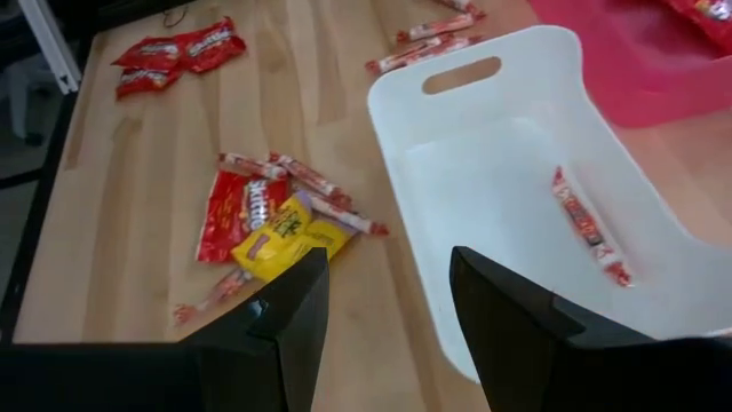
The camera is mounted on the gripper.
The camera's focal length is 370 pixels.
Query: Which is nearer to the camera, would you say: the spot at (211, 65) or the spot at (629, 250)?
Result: spot at (629, 250)
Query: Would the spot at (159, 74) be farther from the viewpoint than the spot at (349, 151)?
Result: yes
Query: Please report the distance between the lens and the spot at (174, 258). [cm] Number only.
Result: 31.0
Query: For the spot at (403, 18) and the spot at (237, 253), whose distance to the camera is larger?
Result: spot at (403, 18)
